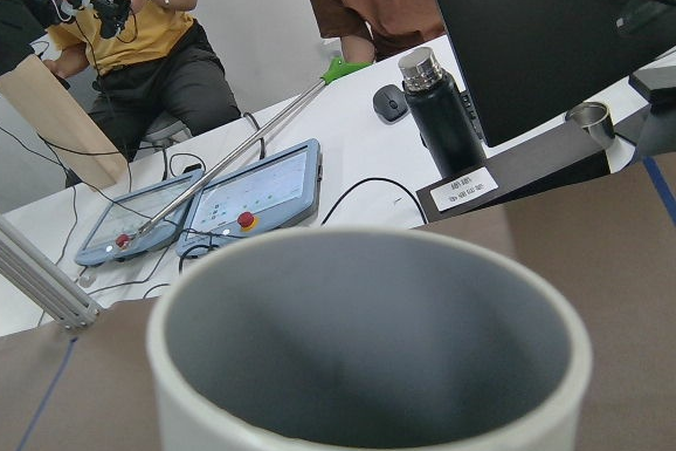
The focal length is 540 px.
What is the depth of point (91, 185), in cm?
153.5
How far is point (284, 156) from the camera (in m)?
1.102
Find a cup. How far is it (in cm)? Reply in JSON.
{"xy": [303, 340], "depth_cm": 14.8}
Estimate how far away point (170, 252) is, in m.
1.087
